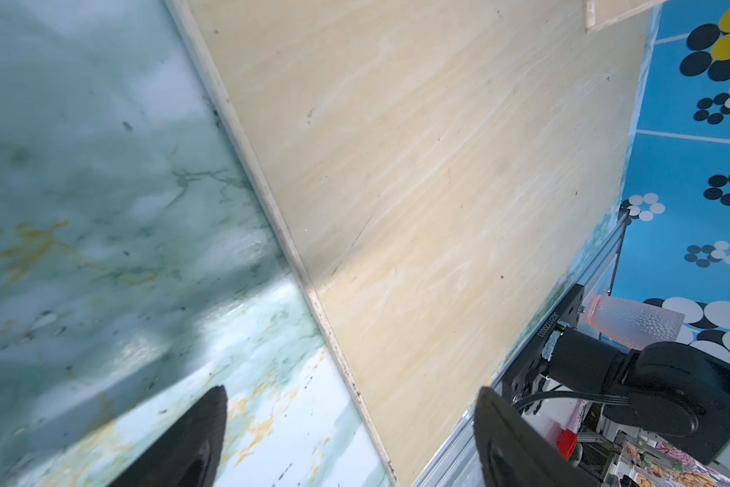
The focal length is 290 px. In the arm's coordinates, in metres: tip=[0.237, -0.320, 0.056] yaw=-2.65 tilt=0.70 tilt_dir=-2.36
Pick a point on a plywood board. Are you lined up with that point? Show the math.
Plywood board: at (428, 117)
Spot straight below the gripper: (287, 343)
Gap right in the image ≈ 0.075 m
Gap up in the image ≈ 0.087 m
Image right, in the arm's axes = (cos(yaw), sin(yaw)) = (cos(-2.65), sin(-2.65)) = (-0.882, -0.472)
Image up, in the arm's axes = (-sin(yaw), cos(yaw)) = (0.472, -0.882)
Move = gap right × image right + gap up × image up = 0.075 × (-0.882, -0.472) + 0.087 × (0.472, -0.882) = (-0.025, -0.112) m
New position = tip + move = (0.237, -0.320) + (-0.025, -0.112) = (0.212, -0.432) m
Distance to move = √((-0.025)² + (-0.112)²) = 0.115 m
Lined up (within 0.02 m)? 0.115 ≥ 0.02, so no
